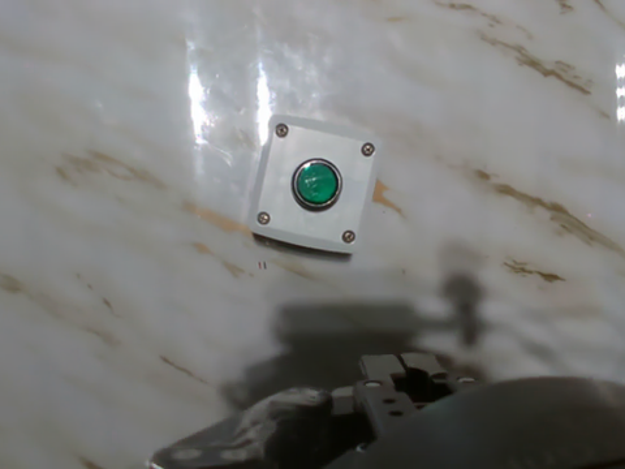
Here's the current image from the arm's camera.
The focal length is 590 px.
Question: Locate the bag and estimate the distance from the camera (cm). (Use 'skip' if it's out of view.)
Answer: skip

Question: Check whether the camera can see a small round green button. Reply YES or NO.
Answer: YES

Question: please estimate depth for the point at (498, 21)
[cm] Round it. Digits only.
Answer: 42

